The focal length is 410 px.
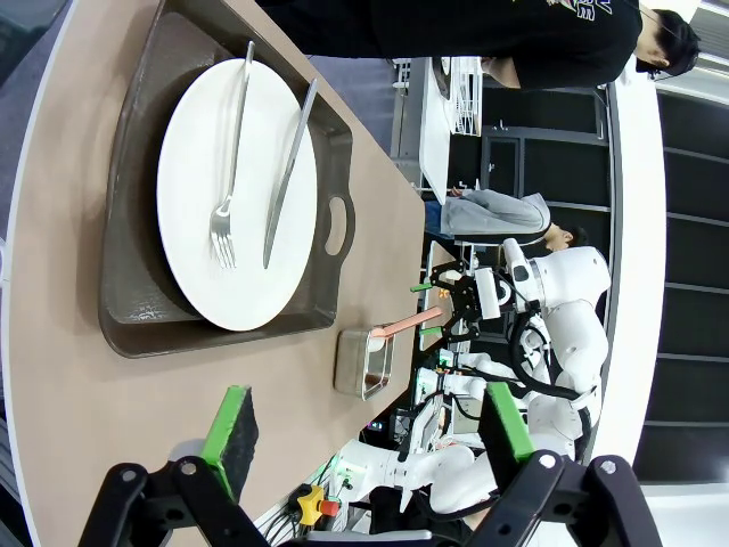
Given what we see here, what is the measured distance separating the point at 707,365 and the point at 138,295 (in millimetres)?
4874

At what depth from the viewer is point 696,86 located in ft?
10.327

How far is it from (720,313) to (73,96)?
496.6 cm

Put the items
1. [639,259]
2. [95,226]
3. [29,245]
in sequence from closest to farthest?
1. [29,245]
2. [95,226]
3. [639,259]

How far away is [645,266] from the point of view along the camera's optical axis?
3494mm

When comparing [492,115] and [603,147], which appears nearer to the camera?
[603,147]

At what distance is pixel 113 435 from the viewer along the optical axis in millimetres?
257

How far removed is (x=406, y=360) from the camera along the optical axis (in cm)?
120.1

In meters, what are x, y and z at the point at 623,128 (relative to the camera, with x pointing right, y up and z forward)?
(2.759, 1.605, 3.576)

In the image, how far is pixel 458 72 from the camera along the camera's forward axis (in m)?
1.647

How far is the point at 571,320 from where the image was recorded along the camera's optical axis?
2.107ft

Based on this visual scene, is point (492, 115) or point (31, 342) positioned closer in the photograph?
point (31, 342)

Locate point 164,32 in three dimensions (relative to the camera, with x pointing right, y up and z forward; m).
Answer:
(-0.158, 0.197, 0.262)

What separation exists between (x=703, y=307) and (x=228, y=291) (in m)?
4.676

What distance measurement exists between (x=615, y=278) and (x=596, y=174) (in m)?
1.185

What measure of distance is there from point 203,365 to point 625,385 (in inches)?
170.88

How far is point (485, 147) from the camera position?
444.0 cm

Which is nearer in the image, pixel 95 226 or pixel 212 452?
pixel 212 452

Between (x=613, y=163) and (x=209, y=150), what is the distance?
15.100 ft

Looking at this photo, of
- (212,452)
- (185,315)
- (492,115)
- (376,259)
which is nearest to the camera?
(212,452)

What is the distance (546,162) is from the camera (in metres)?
4.194

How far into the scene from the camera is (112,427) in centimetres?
25.6

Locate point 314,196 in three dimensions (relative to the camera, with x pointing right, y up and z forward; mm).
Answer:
(-59, 101, 494)
